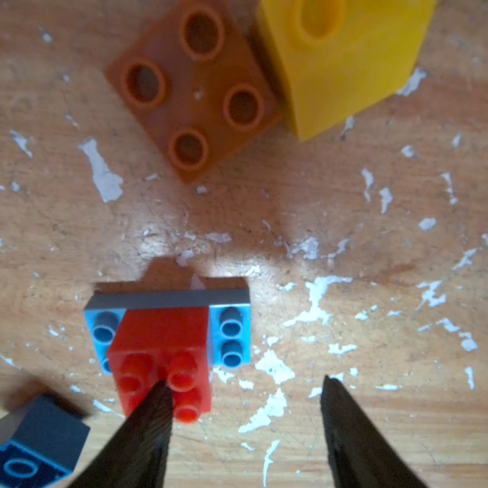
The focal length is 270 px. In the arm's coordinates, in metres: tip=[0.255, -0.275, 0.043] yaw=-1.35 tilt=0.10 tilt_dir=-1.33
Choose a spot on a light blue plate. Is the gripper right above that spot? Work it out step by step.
Light blue plate: at (230, 338)
Spot straight below the gripper: (237, 350)
Offset right in the image ≈ -0.002 m
Offset up in the image ≈ 0.008 m
Image right, in the arm's axes = (cos(yaw), sin(yaw)) = (cos(-1.35), sin(-1.35)) = (0.219, -0.976)
Image up, in the arm's axes = (-sin(yaw), cos(yaw)) = (0.976, 0.219)
Move = offset right · image right + offset up · image up = -0.002 · (0.219, -0.976) + 0.008 · (0.976, 0.219) = (0.007, 0.004) m
Goal = tip + move = (0.255, -0.275) + (0.007, 0.004) = (0.262, -0.271) m
Length of the move = √(0.007² + 0.004²) = 0.008 m
Lined up (within 0.02 m)? 0.008 < 0.02, so yes
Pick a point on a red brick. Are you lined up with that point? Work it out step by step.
Red brick: at (162, 358)
Spot straight below the gripper: (237, 350)
Offset right in the image ≈ -0.026 m
Offset up in the image ≈ 0.014 m (measured parallel to the ground, though from here the point appears below the landing spot)
Image right, in the arm's axes = (cos(yaw), sin(yaw)) = (cos(-1.35), sin(-1.35)) = (0.219, -0.976)
Image up, in the arm's axes = (-sin(yaw), cos(yaw)) = (0.976, 0.219)
Move = offset right · image right + offset up · image up = -0.026 · (0.219, -0.976) + 0.014 · (0.976, 0.219) = (0.008, 0.028) m
Goal = tip + move = (0.255, -0.275) + (0.008, 0.028) = (0.263, -0.247) m
Length of the move = √(0.008² + 0.028²) = 0.029 m
Lined up (within 0.02 m)? 0.029 ≥ 0.02, so no
